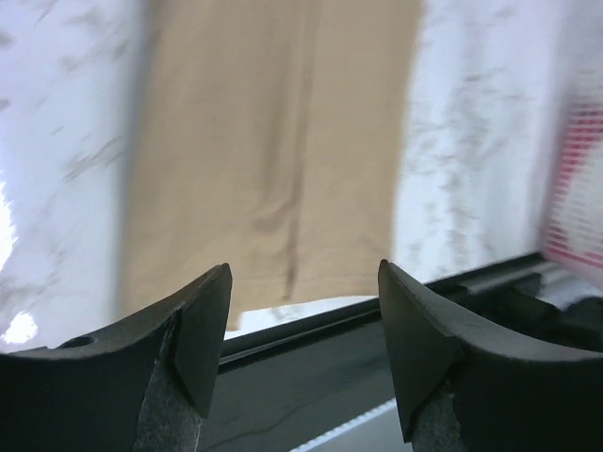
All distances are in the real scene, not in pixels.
Euclidean distance pixel (183, 392) to pixel (519, 218) - 0.498 m
lens-to-pixel (157, 265) distance - 0.257 m
true distance pixel (46, 46) to pixel (231, 159) - 0.120 m
farther one between pixel (410, 437) and pixel (519, 218) - pixel (519, 218)
